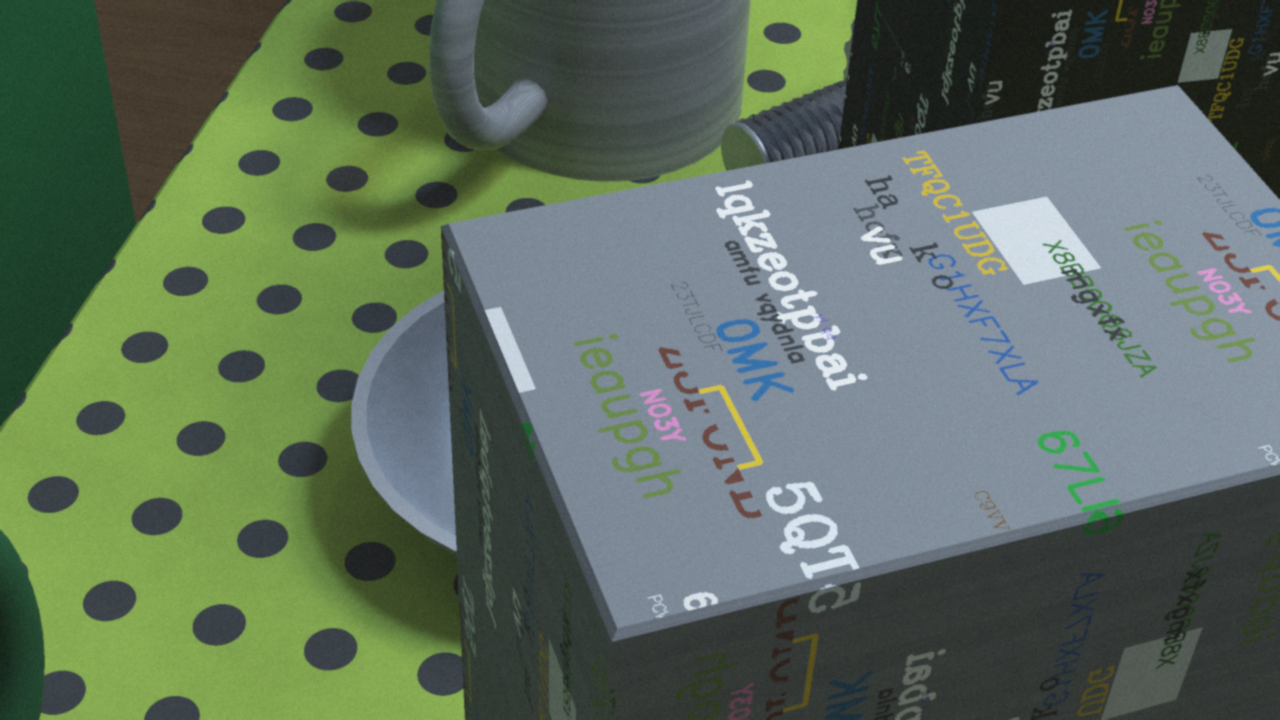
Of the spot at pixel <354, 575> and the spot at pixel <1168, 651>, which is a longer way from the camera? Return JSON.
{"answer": "spot at pixel <354, 575>"}
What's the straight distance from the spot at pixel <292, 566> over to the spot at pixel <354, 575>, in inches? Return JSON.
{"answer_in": 0.5}
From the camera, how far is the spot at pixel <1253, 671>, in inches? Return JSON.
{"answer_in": 9.2}
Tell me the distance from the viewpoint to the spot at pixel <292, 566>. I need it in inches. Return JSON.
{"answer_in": 15.7}
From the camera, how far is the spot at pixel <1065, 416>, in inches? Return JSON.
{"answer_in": 8.3}
